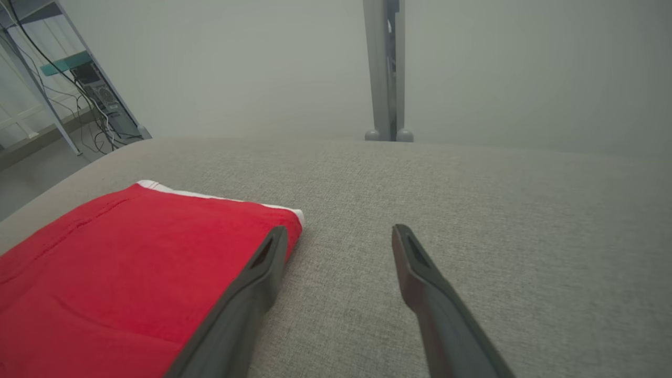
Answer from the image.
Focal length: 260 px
What distance is the surface at (x=241, y=314) from the camera at? 0.067m
The surface at (x=334, y=57) — depth? 0.556m
is the surface at (x=319, y=81) closer than 0.3m to the camera No
What distance is the surface at (x=354, y=351) from the camera at? 0.148m
Which of the two, the surface at (x=345, y=68) or the surface at (x=364, y=220), is further from the camera? The surface at (x=345, y=68)
Tell me the distance from the viewpoint to the surface at (x=293, y=46). 0.573m
